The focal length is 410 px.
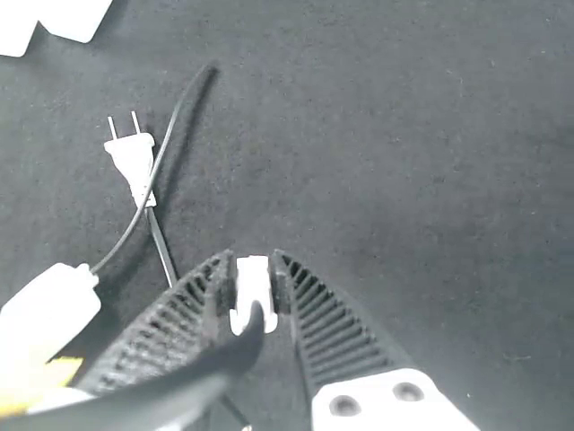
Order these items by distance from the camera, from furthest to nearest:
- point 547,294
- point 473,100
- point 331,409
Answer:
point 473,100, point 547,294, point 331,409

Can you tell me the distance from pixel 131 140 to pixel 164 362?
15.1 cm

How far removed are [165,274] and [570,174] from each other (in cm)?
20.4

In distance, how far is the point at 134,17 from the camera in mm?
241

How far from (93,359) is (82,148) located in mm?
110

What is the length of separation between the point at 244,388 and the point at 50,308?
0.313ft

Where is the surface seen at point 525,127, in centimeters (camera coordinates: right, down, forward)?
(12.1, -4.1, 20.4)

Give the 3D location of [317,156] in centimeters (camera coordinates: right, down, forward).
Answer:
(1.9, -2.7, 21.1)

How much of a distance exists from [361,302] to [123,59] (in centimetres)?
18.7

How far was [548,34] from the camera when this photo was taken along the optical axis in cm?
21.5

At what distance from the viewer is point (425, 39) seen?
0.724 ft

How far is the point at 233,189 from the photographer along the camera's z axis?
211mm

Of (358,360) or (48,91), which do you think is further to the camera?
(48,91)

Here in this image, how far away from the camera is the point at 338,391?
8.1 cm

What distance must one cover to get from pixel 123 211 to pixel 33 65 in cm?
10.9

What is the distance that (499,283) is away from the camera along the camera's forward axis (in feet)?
0.62

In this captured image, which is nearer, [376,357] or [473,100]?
[376,357]

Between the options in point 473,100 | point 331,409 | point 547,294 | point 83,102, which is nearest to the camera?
point 331,409

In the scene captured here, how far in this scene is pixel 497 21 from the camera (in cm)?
21.9

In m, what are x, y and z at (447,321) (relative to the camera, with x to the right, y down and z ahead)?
(0.075, 0.051, 0.187)

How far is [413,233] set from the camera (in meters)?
0.20

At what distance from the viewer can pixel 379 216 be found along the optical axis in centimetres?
20.1

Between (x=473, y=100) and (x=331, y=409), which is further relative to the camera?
(x=473, y=100)
